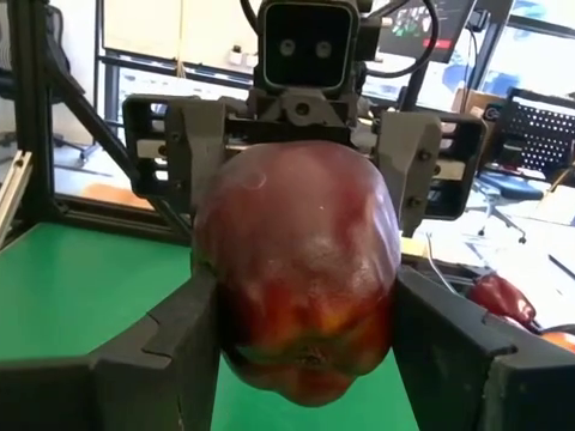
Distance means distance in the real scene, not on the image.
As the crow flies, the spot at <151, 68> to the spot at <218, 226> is 387.9 cm.
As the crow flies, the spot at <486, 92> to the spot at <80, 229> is 227.8 cm.
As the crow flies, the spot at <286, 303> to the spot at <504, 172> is 251.5 cm.
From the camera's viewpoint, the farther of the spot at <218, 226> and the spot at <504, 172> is the spot at <504, 172>.
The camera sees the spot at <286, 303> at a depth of 8.8 cm.
